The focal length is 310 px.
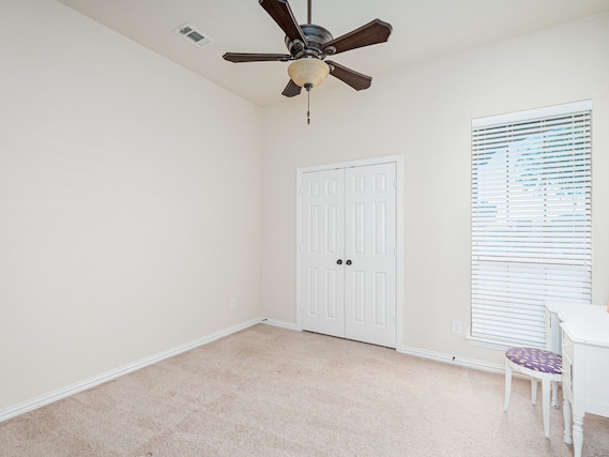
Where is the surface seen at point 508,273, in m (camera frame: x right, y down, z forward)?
(1.88, 0.41, 2.81)

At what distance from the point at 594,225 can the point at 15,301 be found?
14.6 ft

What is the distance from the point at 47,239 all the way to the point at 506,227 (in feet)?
12.7

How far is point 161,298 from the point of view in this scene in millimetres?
3264

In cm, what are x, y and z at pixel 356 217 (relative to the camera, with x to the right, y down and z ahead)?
(63, -13, 368)

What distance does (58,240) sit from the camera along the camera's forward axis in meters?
2.51

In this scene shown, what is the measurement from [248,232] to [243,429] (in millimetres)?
2624

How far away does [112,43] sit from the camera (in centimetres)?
283

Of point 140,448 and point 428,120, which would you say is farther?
point 428,120

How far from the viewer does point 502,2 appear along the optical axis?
2338 millimetres

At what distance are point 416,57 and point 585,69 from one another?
1392 mm

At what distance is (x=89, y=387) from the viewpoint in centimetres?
264

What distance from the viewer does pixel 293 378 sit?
2.78 meters

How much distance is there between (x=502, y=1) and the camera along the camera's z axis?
2.32 meters

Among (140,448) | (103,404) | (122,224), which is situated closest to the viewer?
(140,448)

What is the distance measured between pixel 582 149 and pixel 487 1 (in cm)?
142

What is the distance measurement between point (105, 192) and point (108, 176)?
15 centimetres

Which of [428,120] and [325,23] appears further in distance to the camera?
[428,120]

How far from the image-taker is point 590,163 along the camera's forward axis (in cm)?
247

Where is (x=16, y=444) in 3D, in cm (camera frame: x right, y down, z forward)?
(-177, 133, 196)

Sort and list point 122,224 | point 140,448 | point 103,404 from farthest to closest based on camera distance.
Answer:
point 122,224
point 103,404
point 140,448

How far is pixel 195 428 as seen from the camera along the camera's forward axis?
2.09 metres
